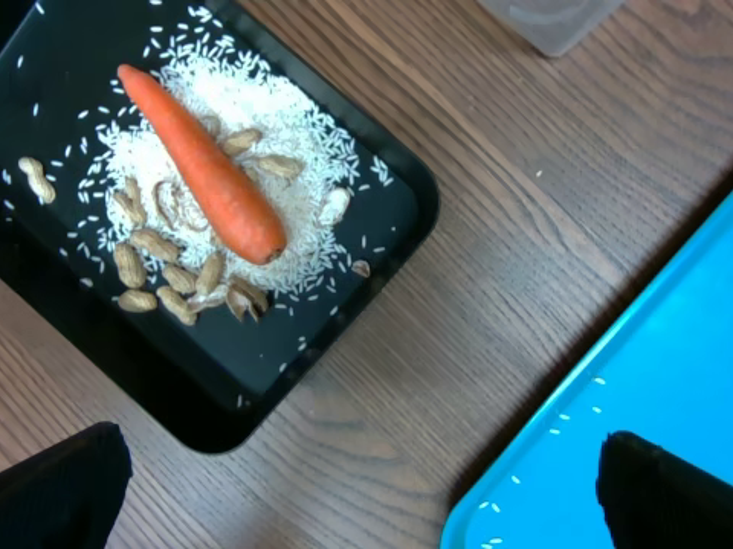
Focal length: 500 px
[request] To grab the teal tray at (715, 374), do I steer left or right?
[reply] right
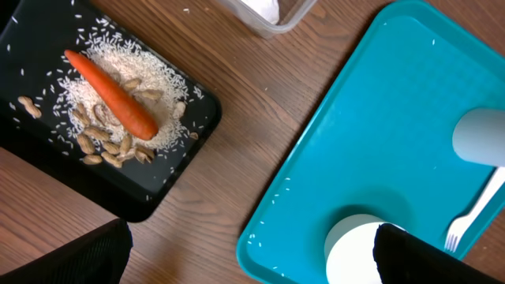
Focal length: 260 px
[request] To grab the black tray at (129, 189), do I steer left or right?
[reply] left
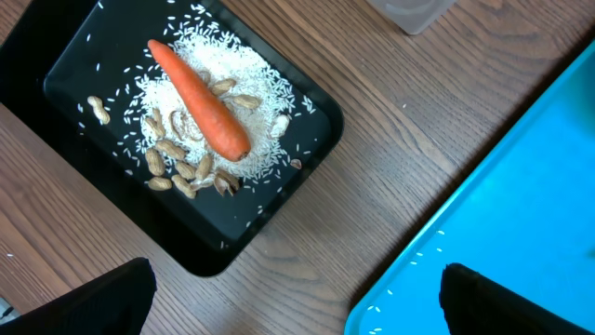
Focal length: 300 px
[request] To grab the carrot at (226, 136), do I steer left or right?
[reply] left
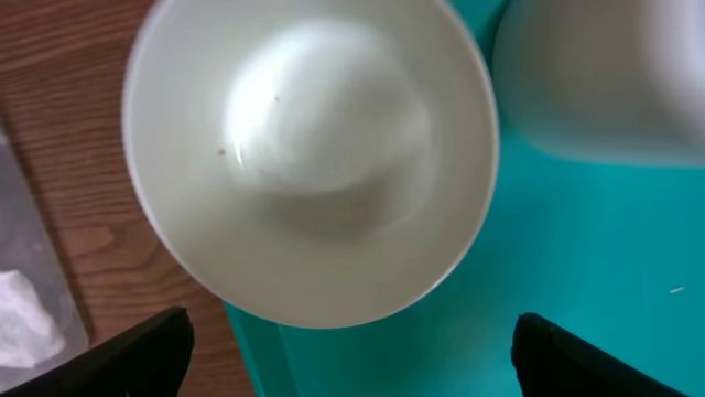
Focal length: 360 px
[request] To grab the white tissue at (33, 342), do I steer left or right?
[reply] left
